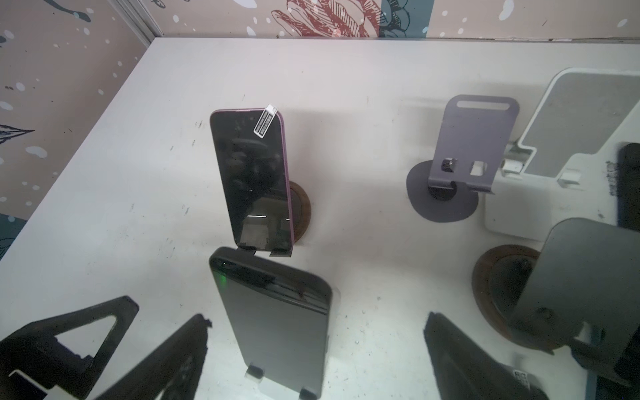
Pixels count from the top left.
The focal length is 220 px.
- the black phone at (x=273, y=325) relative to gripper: 3 centimeters left / 4 centimeters down / 3 centimeters forward
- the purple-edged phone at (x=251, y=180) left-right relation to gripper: left
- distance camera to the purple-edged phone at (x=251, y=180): 23 centimeters
